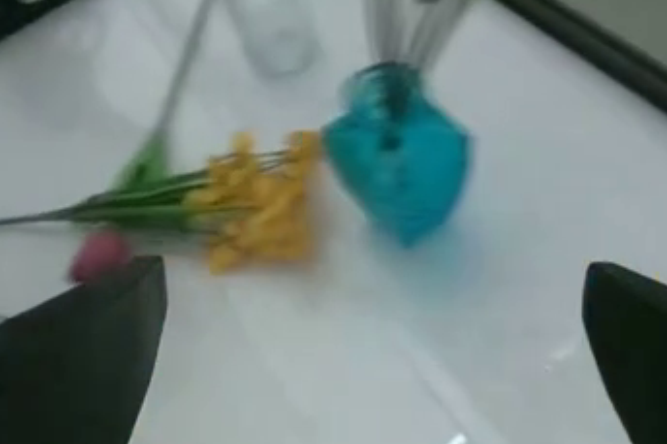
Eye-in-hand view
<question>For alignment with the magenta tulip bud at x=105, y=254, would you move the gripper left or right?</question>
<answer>Left</answer>
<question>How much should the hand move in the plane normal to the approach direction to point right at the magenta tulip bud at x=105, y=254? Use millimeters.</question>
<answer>158 mm to the left, then 145 mm down</answer>
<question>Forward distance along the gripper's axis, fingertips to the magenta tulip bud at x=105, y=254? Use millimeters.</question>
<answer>281 mm</answer>
